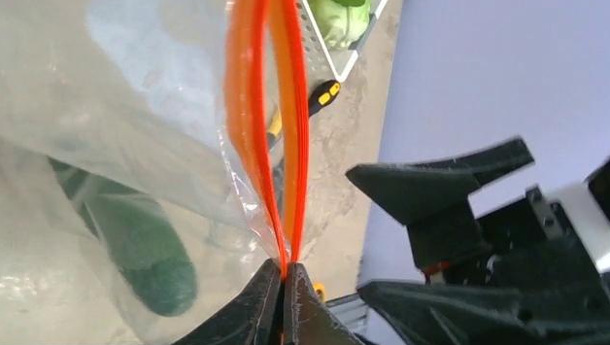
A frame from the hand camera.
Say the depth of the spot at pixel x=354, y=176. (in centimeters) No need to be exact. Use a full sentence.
Measured from the camera, the spot at pixel x=354, y=176 is 27 centimeters away.
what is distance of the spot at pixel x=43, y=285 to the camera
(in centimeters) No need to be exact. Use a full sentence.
The z-distance from the camera to the spot at pixel x=43, y=285 is 34 centimeters.
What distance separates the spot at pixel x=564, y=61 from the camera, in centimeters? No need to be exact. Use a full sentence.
Looking through the camera, the spot at pixel x=564, y=61 is about 78 centimeters away.
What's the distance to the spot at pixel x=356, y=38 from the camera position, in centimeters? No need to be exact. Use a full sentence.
From the lens, the spot at pixel x=356, y=38 is about 56 centimeters away.
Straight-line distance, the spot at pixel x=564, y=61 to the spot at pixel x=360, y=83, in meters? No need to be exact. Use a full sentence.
The vector from the spot at pixel x=564, y=61 to the spot at pixel x=360, y=83 has a length of 0.38 meters.
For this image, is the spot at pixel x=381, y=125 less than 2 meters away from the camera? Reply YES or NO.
YES
